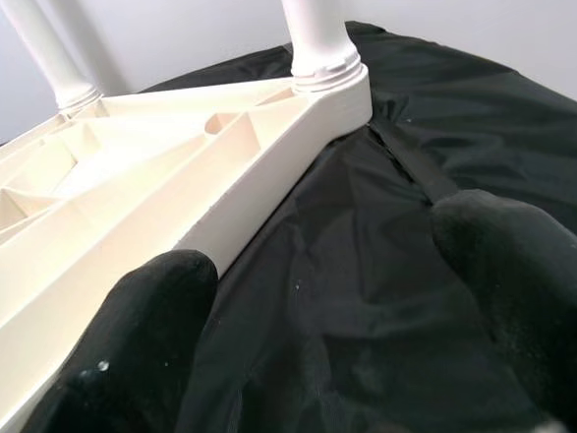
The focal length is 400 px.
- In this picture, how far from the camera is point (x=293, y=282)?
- 16.7 centimetres.
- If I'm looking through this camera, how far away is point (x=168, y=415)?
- 7.3 centimetres.
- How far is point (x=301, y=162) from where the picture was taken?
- 22.8 centimetres.
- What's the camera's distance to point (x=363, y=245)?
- 17.1 centimetres.
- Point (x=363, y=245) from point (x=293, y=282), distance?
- 3.4 centimetres.
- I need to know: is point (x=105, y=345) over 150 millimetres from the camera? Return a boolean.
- False
